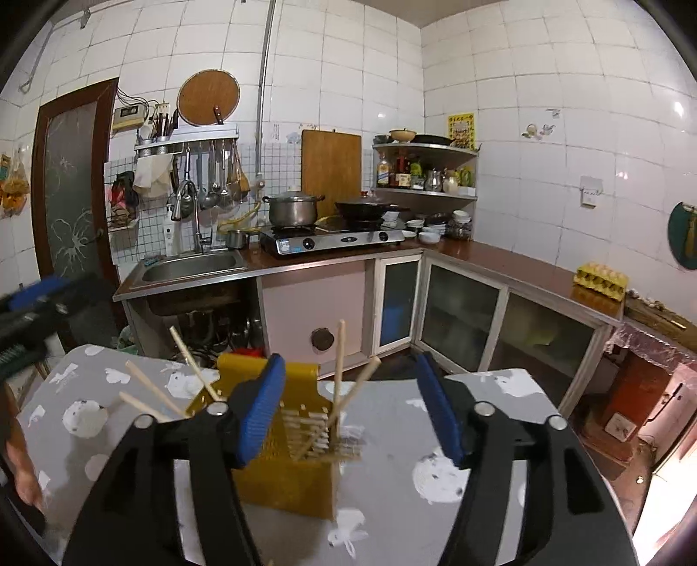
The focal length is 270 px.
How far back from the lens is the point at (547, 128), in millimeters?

Close to 1070mm.

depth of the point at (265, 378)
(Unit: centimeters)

It's about 9.7cm away.

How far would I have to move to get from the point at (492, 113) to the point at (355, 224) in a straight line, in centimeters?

126.6cm or so.

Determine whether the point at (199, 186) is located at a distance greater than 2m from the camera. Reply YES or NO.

NO

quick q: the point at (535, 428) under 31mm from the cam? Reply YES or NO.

NO

